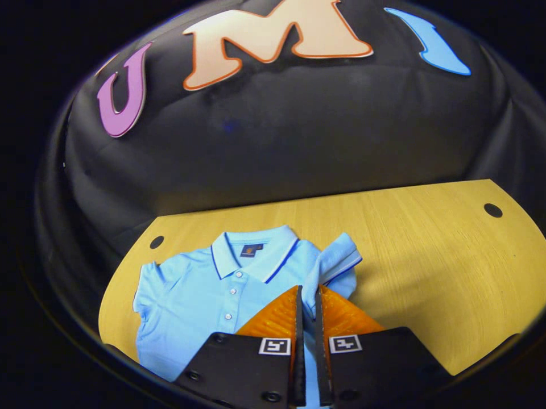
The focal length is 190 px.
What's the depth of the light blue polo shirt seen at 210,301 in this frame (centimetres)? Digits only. 23.1
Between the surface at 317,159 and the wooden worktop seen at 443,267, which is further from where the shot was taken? surface at 317,159
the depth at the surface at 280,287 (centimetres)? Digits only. 22.5
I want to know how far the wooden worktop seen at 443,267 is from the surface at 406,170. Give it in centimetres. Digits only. 24.9
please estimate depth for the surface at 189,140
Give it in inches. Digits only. 13.8
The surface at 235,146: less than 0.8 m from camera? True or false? True.
